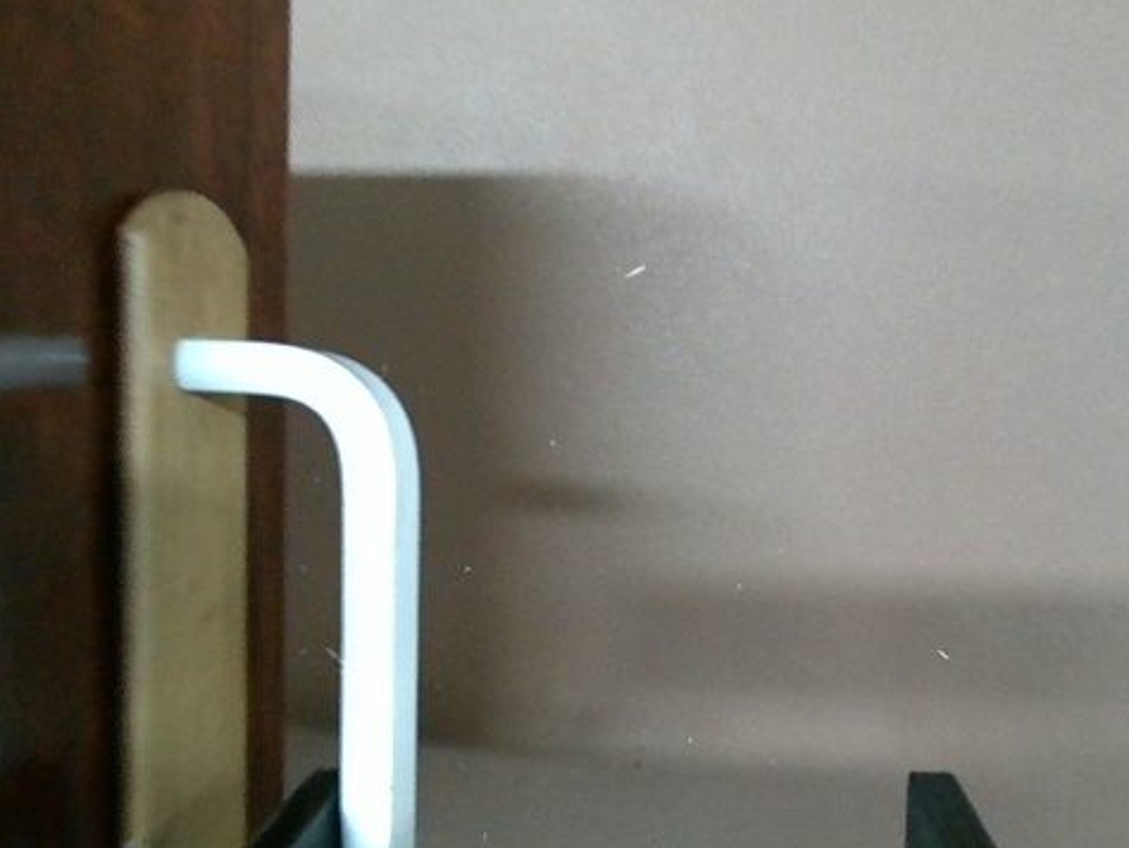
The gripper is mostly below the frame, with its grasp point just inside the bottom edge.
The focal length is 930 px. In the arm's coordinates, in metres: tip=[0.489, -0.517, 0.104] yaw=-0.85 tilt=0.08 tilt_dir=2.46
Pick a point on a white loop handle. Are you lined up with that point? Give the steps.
White loop handle: at (337, 389)
Going straight down, the gripper lands at: (682, 641)
Offset right in the picture ≈ -0.037 m
Offset up in the picture ≈ 0.076 m
Picture right, in the arm's axes = (cos(yaw), sin(yaw)) = (cos(-0.85), sin(-0.85)) = (0.660, -0.751)
Picture up, in the arm's axes = (-sin(yaw), cos(yaw)) = (0.751, 0.660)
Move = offset right × picture right + offset up × picture up = -0.037 × (0.660, -0.751) + 0.076 × (0.751, 0.660) = (0.033, 0.078) m
Goal = tip + move = (0.489, -0.517) + (0.033, 0.078) = (0.522, -0.439) m
Distance to move = √(0.033² + 0.078²) = 0.085 m
Lined up (within 0.02 m)? 0.085 ≥ 0.02, so no
